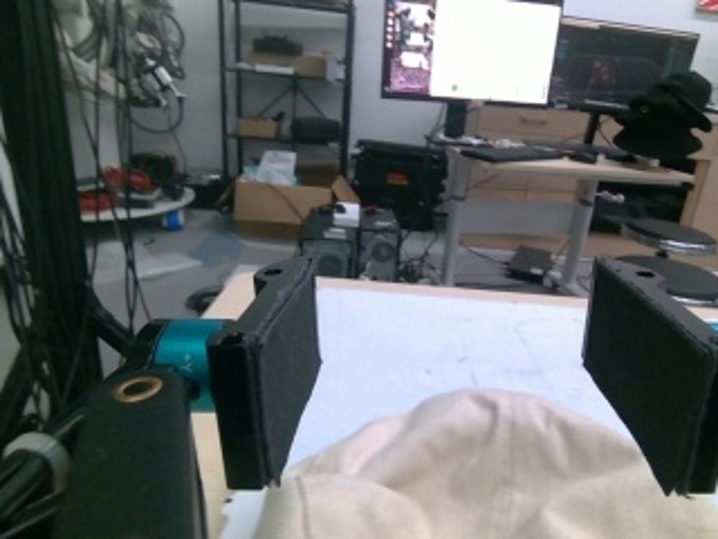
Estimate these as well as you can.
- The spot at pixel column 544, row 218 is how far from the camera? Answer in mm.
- 2109 millimeters
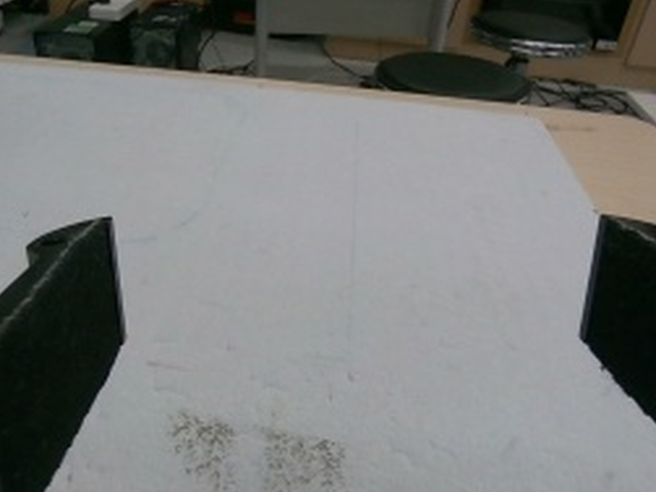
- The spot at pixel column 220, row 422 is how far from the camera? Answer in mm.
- 173 millimeters
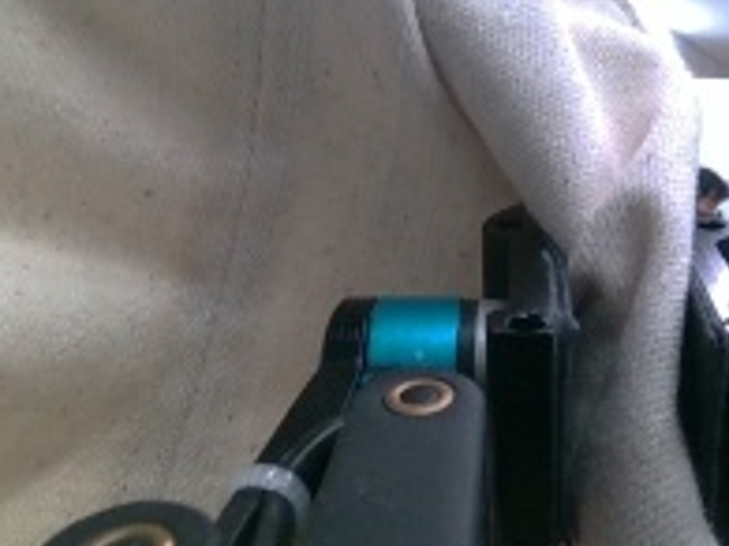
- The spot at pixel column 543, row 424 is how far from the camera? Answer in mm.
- 86 millimeters
